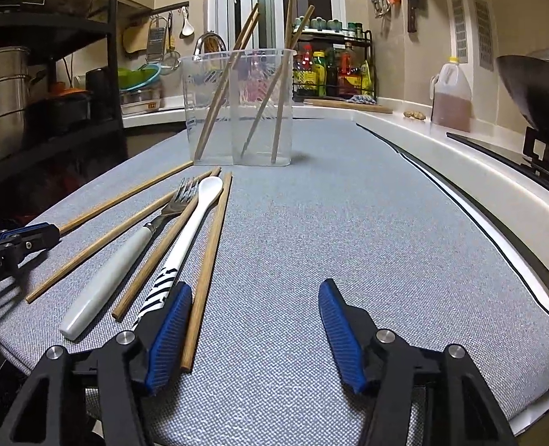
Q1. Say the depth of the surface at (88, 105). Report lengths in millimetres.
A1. about 635 millimetres

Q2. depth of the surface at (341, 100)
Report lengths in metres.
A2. about 0.991 metres

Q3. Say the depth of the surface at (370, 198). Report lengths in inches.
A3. about 9.5 inches

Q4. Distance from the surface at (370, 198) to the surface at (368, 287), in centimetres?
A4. about 12.9 centimetres

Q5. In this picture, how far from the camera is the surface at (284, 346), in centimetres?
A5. about 10.3 centimetres

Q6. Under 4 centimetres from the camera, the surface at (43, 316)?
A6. nope

